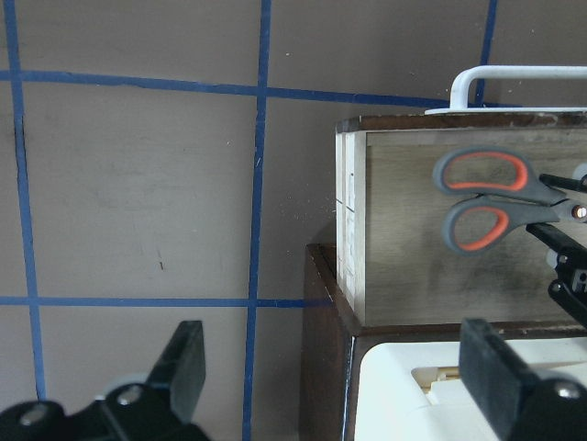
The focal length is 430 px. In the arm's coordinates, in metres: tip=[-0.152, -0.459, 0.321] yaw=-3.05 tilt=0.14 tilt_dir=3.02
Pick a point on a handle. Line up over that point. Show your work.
Handle: pixel (526, 187)
Going straight down, the gripper lands at: (276, 187)
Offset right in the picture ≈ 0.179 m
Offset up in the picture ≈ 0.019 m
Picture right, in the arm's axes = (cos(yaw), sin(yaw)) = (cos(-3.05), sin(-3.05)) = (-0.996, -0.091)
Picture up, in the arm's axes = (-sin(yaw), cos(yaw)) = (0.091, -0.996)
Move = offset right * picture right + offset up * picture up = 0.179 * (-0.996, -0.091) + 0.019 * (0.091, -0.996) = (-0.177, -0.035) m
New position = tip + move = (-0.152, -0.459) + (-0.177, -0.035) = (-0.329, -0.494) m
Length of the move = sqrt((-0.177)^2 + (-0.035)^2) = 0.180 m
Lined up before moving (within 0.02 m)? 0.180 >= 0.02, so no
